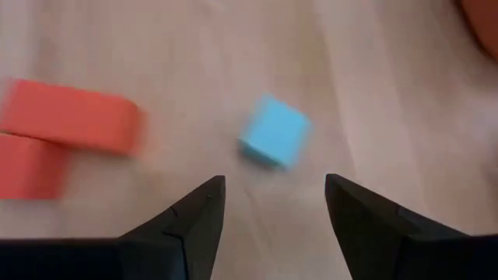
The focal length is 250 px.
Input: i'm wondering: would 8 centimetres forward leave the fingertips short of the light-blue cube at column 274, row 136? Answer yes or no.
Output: no
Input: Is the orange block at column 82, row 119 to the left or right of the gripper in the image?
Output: left
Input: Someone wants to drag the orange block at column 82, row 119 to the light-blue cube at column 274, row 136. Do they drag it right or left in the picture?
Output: right
